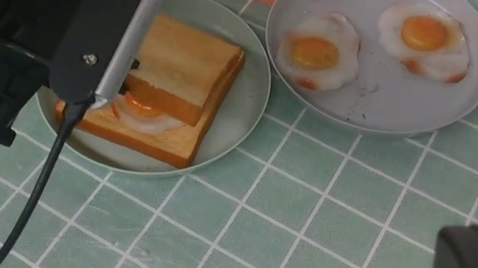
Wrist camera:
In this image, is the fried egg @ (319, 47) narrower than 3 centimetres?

no

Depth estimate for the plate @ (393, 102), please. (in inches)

approximately 23.6 inches

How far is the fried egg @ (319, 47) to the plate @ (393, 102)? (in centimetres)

approximately 7.5 centimetres

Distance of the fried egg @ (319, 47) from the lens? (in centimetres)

approximately 62.3 centimetres

